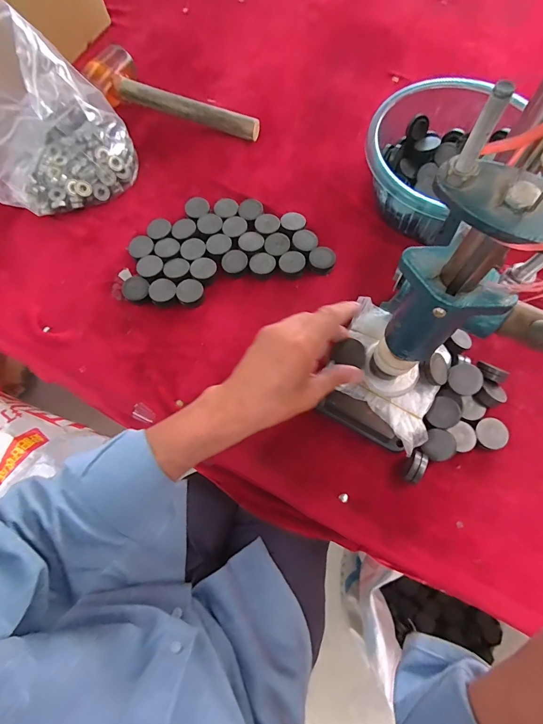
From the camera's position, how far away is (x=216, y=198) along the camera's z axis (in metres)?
0.50

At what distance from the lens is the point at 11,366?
3.888 feet

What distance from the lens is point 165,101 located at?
543 mm

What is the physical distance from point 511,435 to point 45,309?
568 mm

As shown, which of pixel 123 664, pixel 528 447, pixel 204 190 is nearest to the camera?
pixel 123 664

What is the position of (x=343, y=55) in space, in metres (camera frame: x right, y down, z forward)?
(0.119, -0.511, 0.602)

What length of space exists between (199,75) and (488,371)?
645 mm

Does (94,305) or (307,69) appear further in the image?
(307,69)

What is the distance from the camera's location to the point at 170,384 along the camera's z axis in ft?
1.40

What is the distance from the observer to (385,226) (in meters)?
0.47

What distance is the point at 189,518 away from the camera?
18.63 inches

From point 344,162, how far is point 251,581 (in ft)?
1.89

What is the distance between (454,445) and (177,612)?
343mm

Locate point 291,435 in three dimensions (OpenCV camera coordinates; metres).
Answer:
(0.021, 0.077, 0.379)

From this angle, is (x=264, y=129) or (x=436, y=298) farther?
(x=264, y=129)

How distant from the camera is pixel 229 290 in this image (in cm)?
45.6

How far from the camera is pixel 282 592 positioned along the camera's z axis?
431 mm

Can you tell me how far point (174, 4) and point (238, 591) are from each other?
983mm

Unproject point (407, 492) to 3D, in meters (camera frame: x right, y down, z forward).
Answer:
(0.139, 0.133, 0.368)

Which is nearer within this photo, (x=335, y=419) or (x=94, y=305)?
(x=335, y=419)

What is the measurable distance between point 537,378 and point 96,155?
0.64 m

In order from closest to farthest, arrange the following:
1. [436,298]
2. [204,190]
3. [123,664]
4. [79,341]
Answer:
[436,298]
[123,664]
[79,341]
[204,190]

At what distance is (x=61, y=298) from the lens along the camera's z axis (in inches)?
18.45
